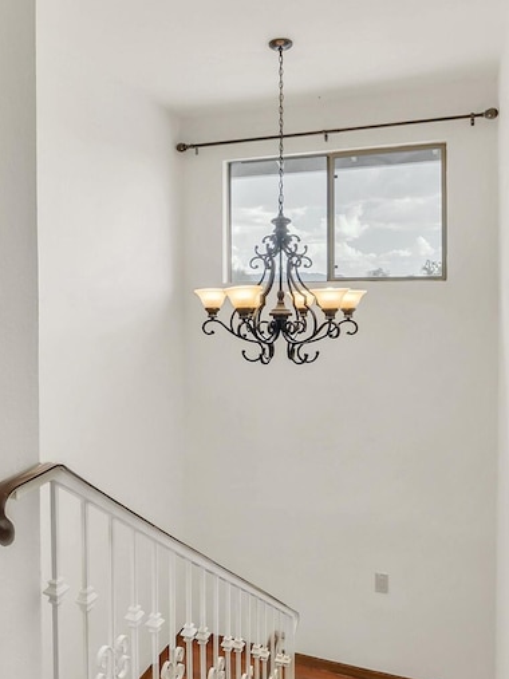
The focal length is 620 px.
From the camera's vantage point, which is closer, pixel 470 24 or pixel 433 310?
pixel 470 24

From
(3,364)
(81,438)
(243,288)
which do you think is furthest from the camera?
(81,438)

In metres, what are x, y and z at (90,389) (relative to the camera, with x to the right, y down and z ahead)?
(-0.88, 0.26, 3.28)

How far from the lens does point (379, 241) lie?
4.03 metres

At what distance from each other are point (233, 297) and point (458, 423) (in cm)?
187

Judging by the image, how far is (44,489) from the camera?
2350 millimetres

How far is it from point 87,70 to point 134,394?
183 cm

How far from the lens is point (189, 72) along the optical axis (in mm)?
3510

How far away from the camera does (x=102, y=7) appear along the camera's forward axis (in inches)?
107

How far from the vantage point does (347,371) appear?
4043 mm

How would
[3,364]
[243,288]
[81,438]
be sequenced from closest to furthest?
[3,364] < [243,288] < [81,438]

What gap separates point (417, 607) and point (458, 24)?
10.9 feet

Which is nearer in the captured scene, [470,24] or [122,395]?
[470,24]

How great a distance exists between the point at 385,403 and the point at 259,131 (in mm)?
1973

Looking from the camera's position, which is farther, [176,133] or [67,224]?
[176,133]

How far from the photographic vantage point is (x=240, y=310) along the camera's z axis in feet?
8.95

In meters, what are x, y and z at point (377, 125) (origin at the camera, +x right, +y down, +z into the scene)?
(0.76, -1.34, 3.87)

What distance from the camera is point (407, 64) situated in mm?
3433

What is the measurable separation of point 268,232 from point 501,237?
1583 millimetres

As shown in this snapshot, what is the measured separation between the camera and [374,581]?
4.02m

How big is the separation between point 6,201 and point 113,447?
7.88 ft

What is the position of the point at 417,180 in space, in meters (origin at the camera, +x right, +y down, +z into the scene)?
(1.03, -1.01, 3.93)

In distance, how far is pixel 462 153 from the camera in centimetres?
373
